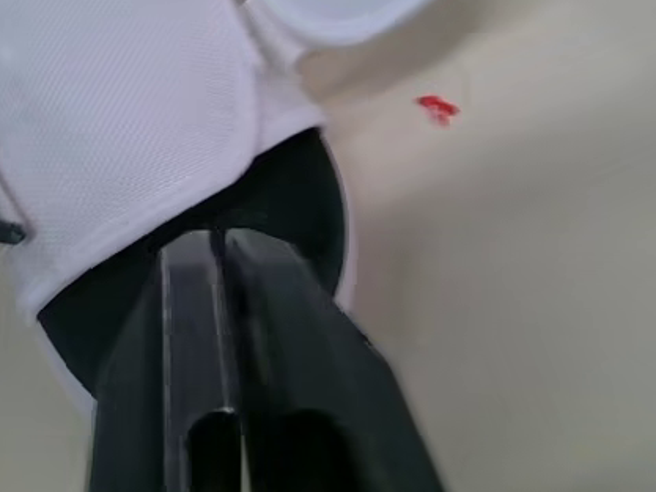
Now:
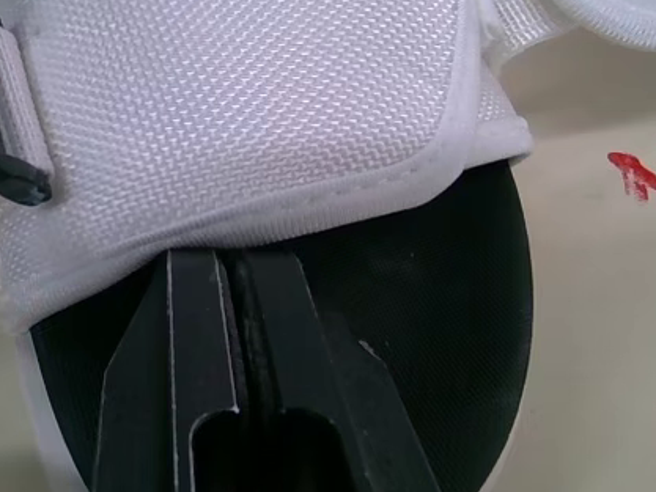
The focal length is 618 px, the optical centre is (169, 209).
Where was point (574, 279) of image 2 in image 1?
[399, 188]
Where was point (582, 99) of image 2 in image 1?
[397, 65]
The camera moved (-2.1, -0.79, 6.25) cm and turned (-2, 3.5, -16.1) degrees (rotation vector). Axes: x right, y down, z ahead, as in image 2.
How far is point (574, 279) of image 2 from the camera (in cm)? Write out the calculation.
Match in image 1: (399, 188)
Lens distortion: too large to triangulate
Depth ≈ 11.2 cm
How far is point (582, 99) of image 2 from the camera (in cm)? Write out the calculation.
Match in image 1: (397, 65)
Lens distortion: too large to triangulate
Depth ≈ 13.6 cm
